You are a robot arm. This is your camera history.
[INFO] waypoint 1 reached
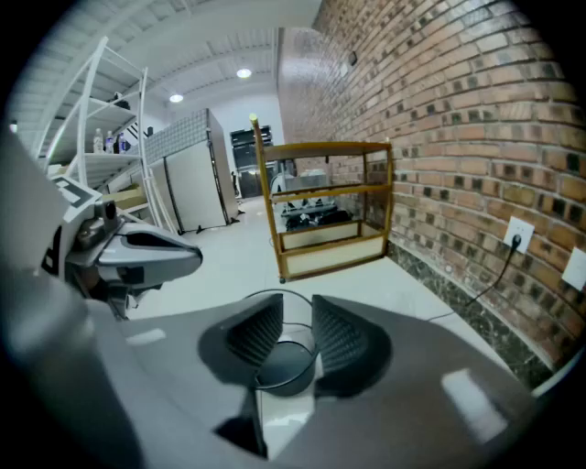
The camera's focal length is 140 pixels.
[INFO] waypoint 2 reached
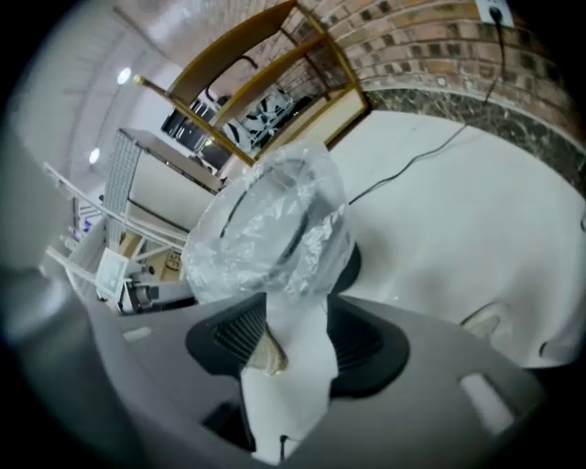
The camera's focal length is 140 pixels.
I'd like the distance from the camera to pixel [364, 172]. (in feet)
Close to 1.4 ft.
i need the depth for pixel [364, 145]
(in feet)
Maybe 1.6 ft.
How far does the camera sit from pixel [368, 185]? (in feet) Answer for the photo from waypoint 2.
About 1.3 ft.
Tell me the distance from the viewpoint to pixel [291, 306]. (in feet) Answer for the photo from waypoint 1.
About 1.9 ft.
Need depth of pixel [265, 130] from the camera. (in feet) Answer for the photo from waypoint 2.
3.7 ft.
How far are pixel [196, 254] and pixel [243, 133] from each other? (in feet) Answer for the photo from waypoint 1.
Approximately 20.0 ft.
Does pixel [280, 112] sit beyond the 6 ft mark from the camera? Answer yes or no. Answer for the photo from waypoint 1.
yes
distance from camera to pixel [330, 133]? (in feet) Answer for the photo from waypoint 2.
Approximately 1.8 ft.
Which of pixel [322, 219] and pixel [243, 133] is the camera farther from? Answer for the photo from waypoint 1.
Pixel [243, 133], it's more distant.
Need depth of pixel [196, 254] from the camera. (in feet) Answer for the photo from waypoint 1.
Roughly 0.4 ft from the viewpoint.
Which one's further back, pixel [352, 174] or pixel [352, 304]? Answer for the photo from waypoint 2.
Pixel [352, 174] sits farther back.
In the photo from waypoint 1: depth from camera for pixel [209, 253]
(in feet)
It's about 3.9 ft away.
